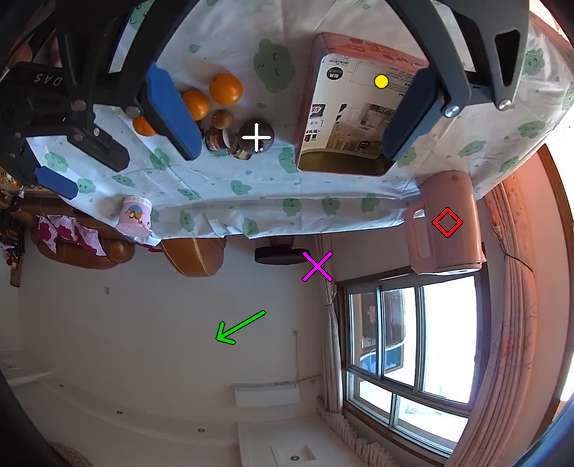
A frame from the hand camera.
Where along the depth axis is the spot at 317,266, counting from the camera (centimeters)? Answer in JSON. {"estimate_cm": 269.5}
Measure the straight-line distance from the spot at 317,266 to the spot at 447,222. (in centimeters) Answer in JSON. {"estimate_cm": 237.9}
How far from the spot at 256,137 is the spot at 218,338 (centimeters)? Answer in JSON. {"estimate_cm": 259.1}
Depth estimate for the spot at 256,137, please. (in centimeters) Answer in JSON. {"estimate_cm": 26.3}
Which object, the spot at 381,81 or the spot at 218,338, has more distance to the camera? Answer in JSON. {"estimate": "spot at 218,338"}
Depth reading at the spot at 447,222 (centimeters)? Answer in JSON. {"estimate_cm": 38.3}
